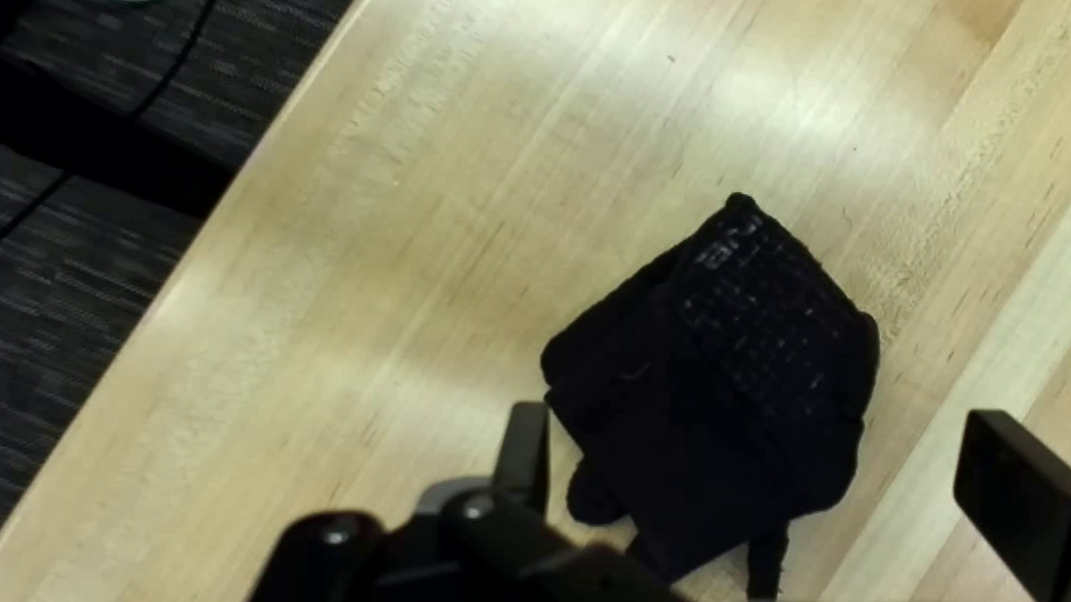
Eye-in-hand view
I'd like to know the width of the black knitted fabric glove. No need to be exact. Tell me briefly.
The real width of the black knitted fabric glove is roughly 4 in.
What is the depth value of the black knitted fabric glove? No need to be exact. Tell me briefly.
Along the camera's viewing axis, the black knitted fabric glove is 9 in out.
